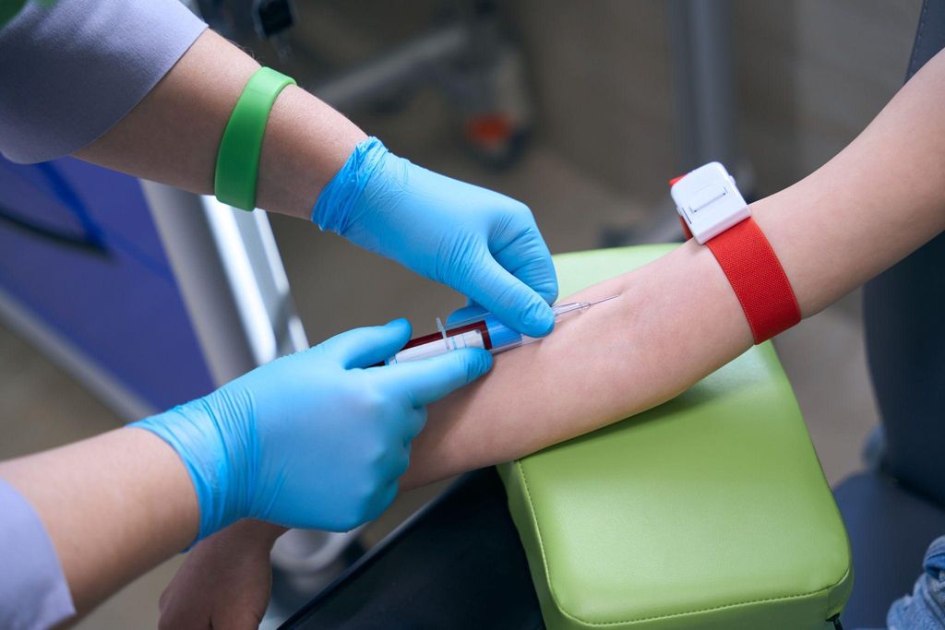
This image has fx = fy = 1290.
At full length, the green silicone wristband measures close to 75 mm.
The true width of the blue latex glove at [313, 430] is 86 mm.
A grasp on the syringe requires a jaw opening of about 21 mm.
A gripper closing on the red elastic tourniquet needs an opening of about 26 mm.
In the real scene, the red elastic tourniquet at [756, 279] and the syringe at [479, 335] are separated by 142 mm, point to point.
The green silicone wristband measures 21 mm across.
